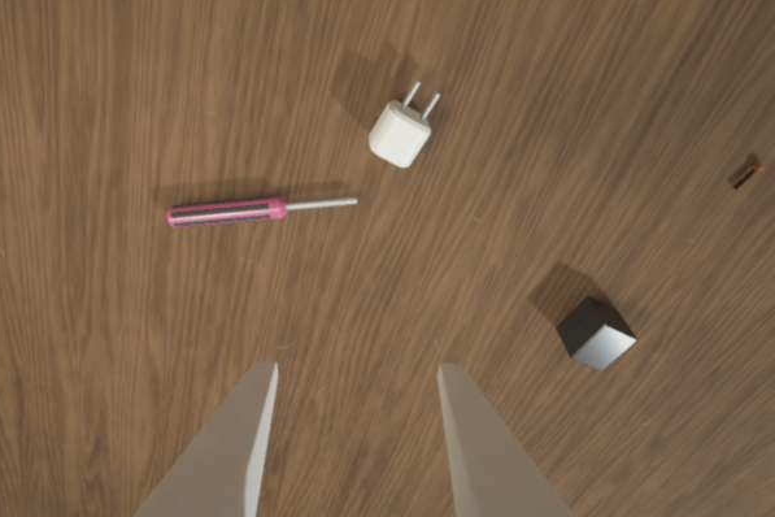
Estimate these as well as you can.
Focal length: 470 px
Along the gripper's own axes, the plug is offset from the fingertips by 22 millimetres right, 25 millimetres up and 144 millimetres forward.
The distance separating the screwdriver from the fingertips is 178 millimetres.
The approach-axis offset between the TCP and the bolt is 166 millimetres.
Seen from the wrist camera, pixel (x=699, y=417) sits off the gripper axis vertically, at 240 millimetres down.
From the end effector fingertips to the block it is 241 millimetres.
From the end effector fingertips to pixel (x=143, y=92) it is 217 millimetres.
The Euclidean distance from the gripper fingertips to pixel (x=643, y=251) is 267 millimetres.
